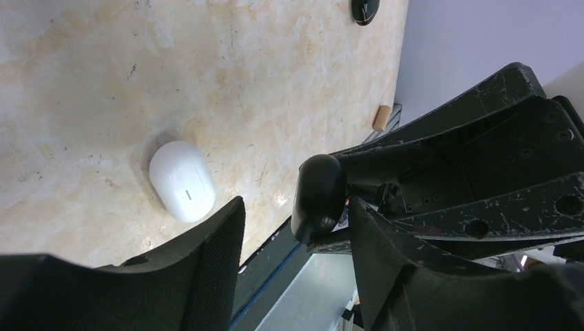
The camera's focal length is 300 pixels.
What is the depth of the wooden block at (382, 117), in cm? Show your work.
Physical span ≈ 6.0 cm
Opposite edges: (377, 131), (387, 105)
Span in the image = √((387 − 377)² + (131 − 105)²) = 28 px
Distance = focal length × physical span / span in the image = 300 × 6.0 / 28 = 64.3 cm
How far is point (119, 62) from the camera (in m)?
0.17
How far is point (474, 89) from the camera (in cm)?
14.7
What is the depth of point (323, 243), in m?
0.15
